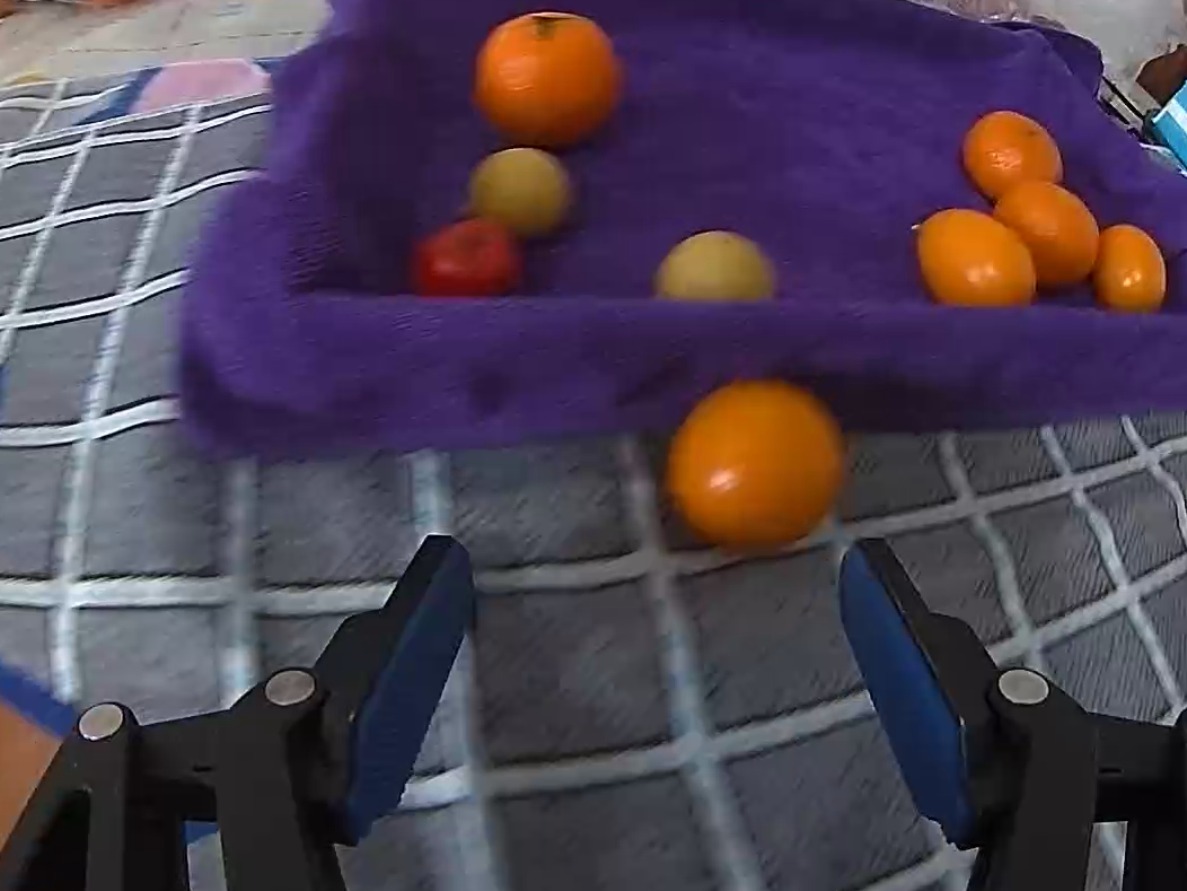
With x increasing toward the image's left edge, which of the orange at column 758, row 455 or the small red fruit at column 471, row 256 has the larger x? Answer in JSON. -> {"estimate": "the small red fruit"}
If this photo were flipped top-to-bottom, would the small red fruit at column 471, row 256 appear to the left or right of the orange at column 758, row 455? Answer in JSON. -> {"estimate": "left"}
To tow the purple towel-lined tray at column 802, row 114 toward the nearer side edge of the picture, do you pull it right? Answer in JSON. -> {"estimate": "yes"}
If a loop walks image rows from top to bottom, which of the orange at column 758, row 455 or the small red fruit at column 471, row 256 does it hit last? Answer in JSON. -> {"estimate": "the orange"}
